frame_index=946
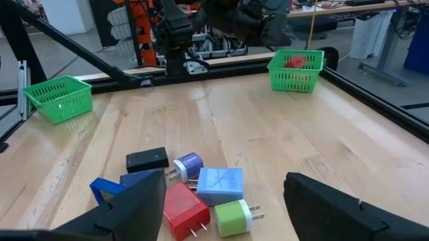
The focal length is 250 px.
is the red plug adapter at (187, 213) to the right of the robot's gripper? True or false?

False

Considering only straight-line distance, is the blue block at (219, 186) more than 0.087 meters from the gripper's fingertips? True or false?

True

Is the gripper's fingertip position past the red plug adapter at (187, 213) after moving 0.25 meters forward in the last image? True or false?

True

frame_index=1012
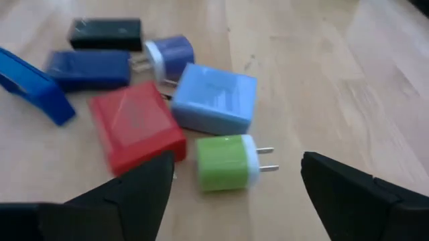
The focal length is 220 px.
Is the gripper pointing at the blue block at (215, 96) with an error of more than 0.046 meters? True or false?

False

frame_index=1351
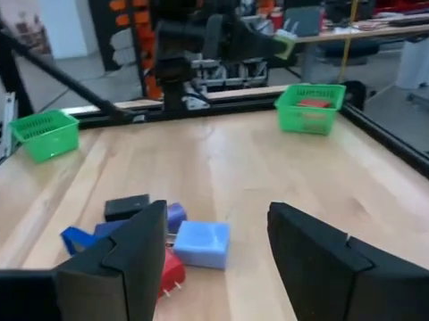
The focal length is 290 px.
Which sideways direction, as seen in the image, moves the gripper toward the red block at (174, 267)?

Left

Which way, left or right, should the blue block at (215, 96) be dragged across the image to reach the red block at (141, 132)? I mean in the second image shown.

Left

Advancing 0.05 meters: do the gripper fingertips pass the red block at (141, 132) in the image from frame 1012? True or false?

True

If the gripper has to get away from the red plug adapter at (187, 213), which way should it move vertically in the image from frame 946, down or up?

Up

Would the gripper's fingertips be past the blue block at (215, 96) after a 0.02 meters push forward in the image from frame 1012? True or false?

False

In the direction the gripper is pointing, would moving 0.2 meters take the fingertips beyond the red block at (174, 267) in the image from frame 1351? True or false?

True

